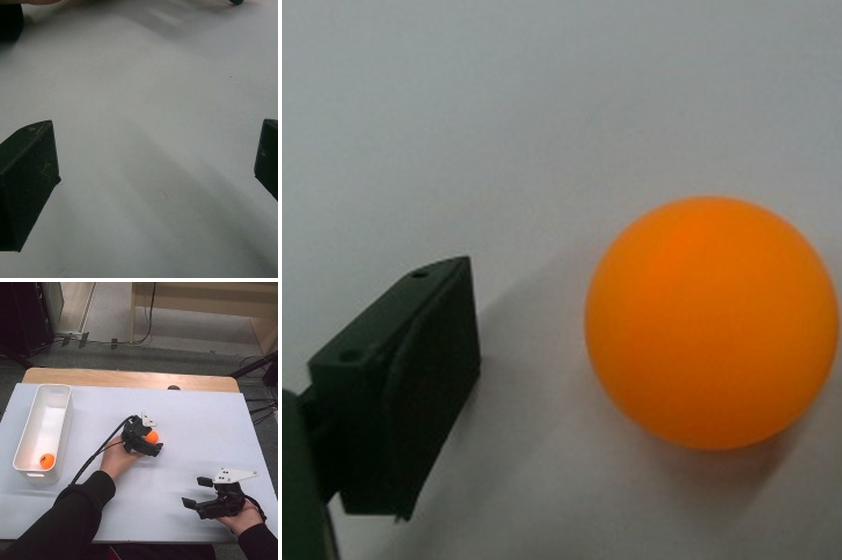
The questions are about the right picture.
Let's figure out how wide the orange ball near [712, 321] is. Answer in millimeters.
37
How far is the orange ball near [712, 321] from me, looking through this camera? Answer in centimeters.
6.9
